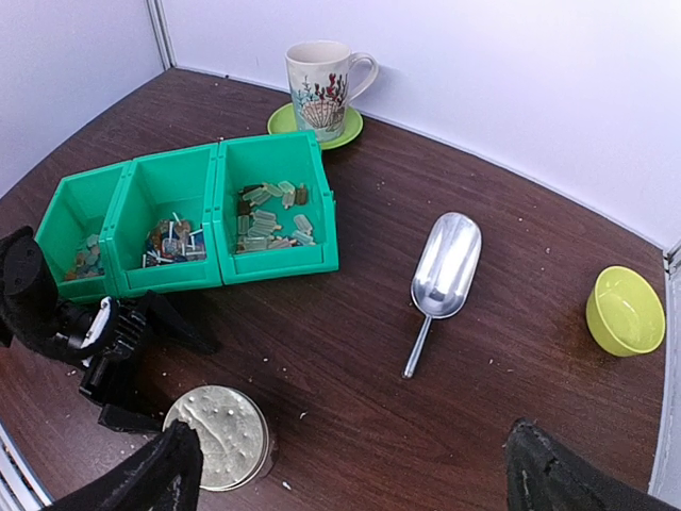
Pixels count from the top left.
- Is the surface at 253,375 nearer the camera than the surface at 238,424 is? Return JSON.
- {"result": false}
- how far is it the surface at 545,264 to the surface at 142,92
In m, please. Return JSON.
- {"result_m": 0.856}
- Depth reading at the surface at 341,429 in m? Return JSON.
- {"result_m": 0.303}
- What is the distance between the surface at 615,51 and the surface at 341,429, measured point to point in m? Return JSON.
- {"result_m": 0.550}
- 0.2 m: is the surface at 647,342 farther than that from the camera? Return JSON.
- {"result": true}
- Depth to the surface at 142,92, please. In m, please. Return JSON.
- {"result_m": 0.676}
